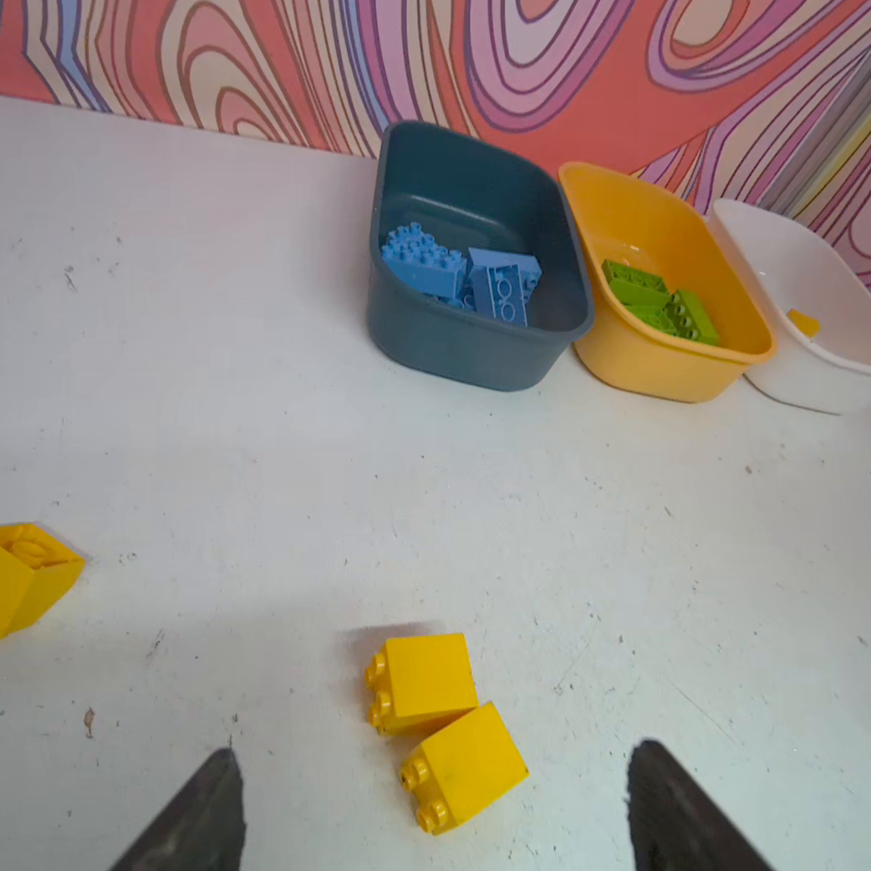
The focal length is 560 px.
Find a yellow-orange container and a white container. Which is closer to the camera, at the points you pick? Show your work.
Yellow-orange container: at (638, 226), depth ≈ 59.9 cm
White container: at (827, 373), depth ≈ 48.7 cm
Depths: 48.7 < 59.9
Closer to the camera: white container
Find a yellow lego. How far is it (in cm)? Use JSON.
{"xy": [14, 571], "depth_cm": 22.4}
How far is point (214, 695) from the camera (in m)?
0.25
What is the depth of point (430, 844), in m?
0.24
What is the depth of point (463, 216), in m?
0.54
